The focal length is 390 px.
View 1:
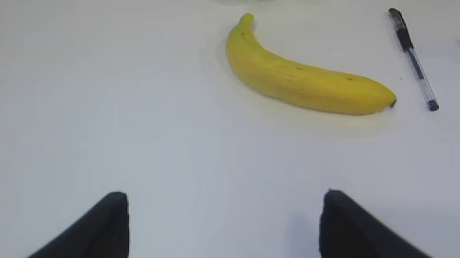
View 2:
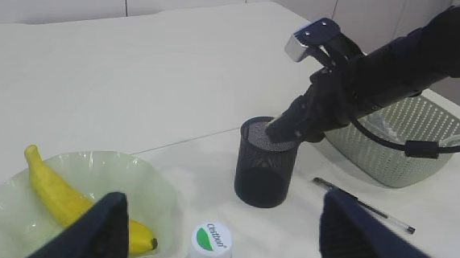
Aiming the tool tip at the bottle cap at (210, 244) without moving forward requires 0 inches left and 5 inches down.
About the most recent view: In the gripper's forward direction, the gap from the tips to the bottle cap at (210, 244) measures 5 inches.
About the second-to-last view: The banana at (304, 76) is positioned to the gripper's right.
